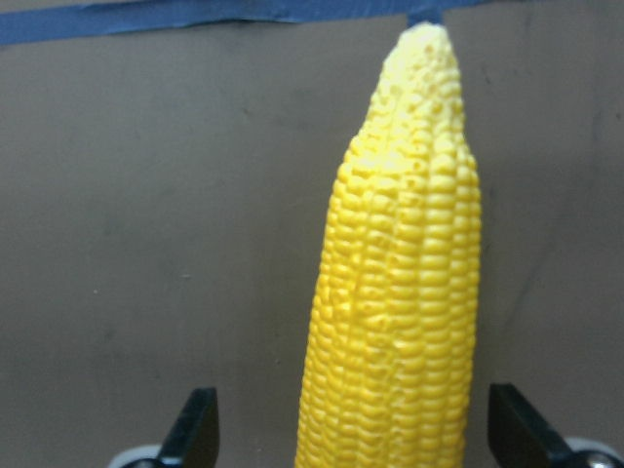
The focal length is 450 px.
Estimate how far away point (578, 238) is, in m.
0.14
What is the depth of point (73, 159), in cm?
16.4
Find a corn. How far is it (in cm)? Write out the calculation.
Location: (388, 370)
Endpoints: (324, 241), (478, 257)
Size in the image = √((478 - 324)² + (257 - 241)²) = 155 px
Physical size ≈ 4.1 cm
Distance from the camera = focal length × physical size / size in the image = 450 × 4.1 / 155 = 11.9 cm
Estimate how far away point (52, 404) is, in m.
0.19
